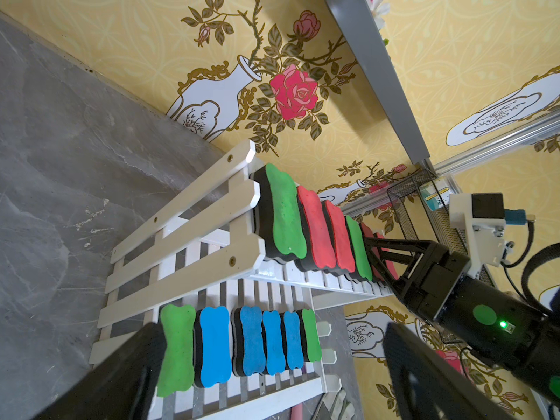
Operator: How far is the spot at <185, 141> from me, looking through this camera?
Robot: about 53.1 centimetres
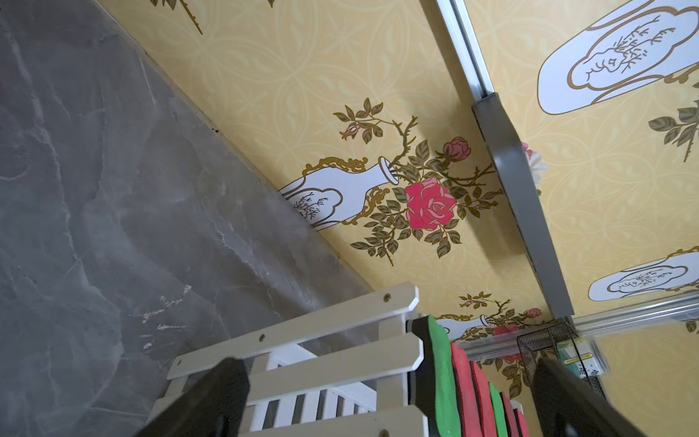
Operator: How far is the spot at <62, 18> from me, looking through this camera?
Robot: about 38.7 centimetres
